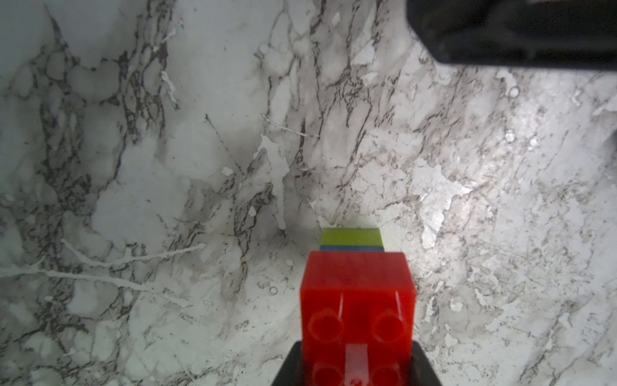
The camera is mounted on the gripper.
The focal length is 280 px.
farther object (the red brick at pixel column 355, row 308 | pixel column 106, row 22) - pixel column 106, row 22
depth at pixel column 412, row 373 - 2.9 inches
Euclidean pixel column 126, row 141–the red brick at pixel column 355, row 308 - 5.2 inches
pixel column 146, row 148 range from camera - 5.8 inches
pixel column 126, row 141 distance from lens - 5.8 inches
Distance (pixel column 144, row 259, pixel column 106, row 22) - 4.2 inches
3D distance between pixel column 146, row 148 and pixel column 316, row 288 - 4.5 inches
